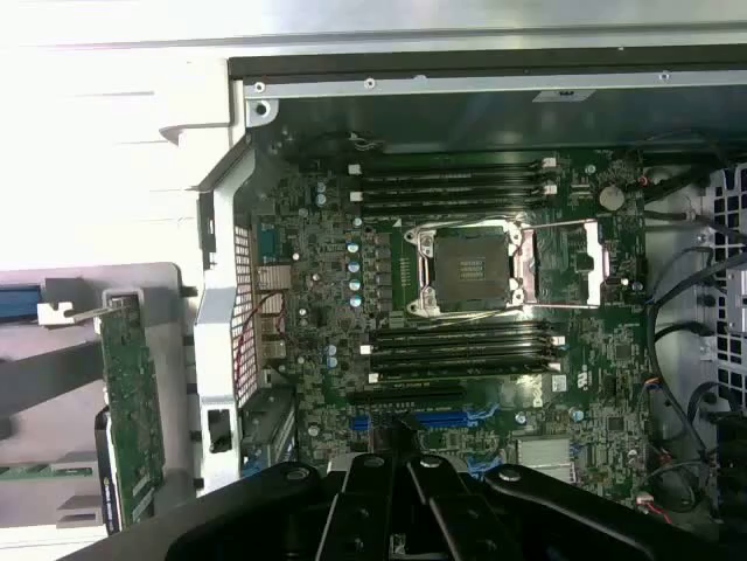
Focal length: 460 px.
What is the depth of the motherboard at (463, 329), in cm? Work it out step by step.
True span: about 30.1 cm
Opposite edges: (261, 334), (643, 326)
Apparent span = sqrt((643 - 261)^2 + (334 - 326)^2) = 382 px
Distance = focal length * true span / apparent span = 460 * 30.1 / 382 = 36.2 cm
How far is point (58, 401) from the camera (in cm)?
37.0
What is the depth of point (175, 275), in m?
0.370
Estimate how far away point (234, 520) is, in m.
0.084
